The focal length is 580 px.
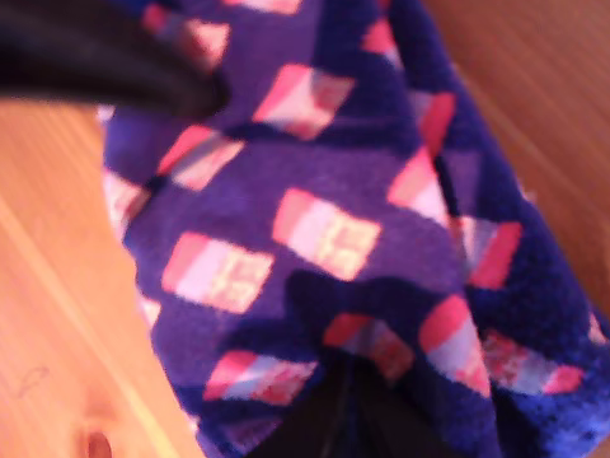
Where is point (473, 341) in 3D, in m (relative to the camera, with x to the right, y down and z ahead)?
(0.031, 0.021, 0.104)

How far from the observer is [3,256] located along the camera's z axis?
21.6cm

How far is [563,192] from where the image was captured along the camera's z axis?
0.430 feet

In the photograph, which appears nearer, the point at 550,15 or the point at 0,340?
the point at 550,15

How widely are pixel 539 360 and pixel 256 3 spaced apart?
9.1 cm

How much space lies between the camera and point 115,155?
13.4cm

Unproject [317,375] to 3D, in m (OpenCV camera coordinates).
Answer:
(0.003, 0.031, 0.122)

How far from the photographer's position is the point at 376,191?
10.9 cm

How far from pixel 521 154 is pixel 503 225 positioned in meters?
0.03

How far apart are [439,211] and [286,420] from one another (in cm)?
4.6

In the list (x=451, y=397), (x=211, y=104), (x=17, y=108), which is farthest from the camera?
(x=17, y=108)

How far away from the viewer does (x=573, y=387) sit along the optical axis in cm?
10.7

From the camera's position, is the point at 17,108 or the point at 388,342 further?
the point at 17,108

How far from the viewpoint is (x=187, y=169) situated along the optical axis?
12.7cm

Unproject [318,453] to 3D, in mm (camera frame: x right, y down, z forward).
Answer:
(2, 35, 89)

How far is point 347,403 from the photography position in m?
0.11

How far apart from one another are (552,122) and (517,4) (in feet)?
0.09

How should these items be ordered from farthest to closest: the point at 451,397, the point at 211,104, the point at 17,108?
the point at 17,108, the point at 211,104, the point at 451,397

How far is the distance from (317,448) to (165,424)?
0.11m

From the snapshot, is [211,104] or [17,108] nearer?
[211,104]

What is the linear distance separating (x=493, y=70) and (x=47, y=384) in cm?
17.9

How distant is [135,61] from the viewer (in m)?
0.11

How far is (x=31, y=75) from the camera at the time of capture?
0.11 meters
